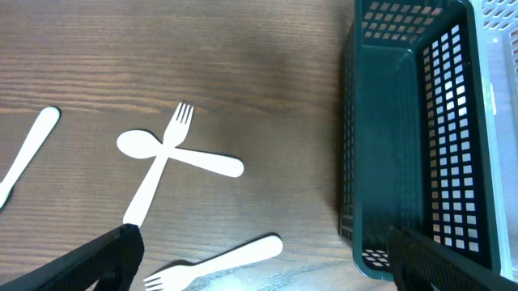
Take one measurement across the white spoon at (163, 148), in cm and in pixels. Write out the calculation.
True size ≈ 15.8 cm
Edges: (118, 140), (242, 164)
Apparent size = √((242 - 118)² + (164 - 140)²) = 126 px
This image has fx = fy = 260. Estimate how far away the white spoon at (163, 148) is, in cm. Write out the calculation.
Distance from the camera = focal length × true size / apparent size = 260 × 15.8 / 126 = 32.6 cm
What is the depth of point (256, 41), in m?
0.362
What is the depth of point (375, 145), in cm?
33.3
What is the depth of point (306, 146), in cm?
33.2
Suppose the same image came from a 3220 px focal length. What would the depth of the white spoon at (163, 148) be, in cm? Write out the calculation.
Distance from the camera = focal length × true size / apparent size = 3220 × 15.8 / 126 = 403.8 cm
